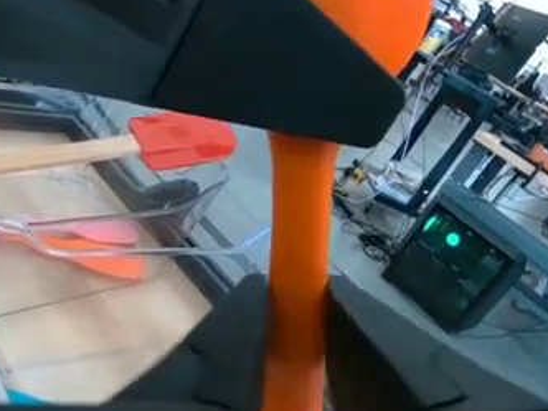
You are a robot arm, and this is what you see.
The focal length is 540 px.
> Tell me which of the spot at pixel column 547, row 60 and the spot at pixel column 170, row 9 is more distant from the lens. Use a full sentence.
From the camera's viewpoint, the farther of the spot at pixel column 547, row 60 and the spot at pixel column 170, row 9 is the spot at pixel column 547, row 60.
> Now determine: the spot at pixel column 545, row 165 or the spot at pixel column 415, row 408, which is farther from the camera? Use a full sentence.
Checking the spot at pixel column 545, row 165 against the spot at pixel column 415, row 408, the farther from the camera turns out to be the spot at pixel column 545, row 165.
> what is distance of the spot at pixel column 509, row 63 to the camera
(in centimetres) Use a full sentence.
In this image, the depth of the spot at pixel column 509, row 63 is roughly 337.1 cm.
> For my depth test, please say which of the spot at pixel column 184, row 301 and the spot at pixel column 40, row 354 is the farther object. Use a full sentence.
In terms of distance to the camera, between the spot at pixel column 184, row 301 and the spot at pixel column 40, row 354 the larger belongs to the spot at pixel column 184, row 301.
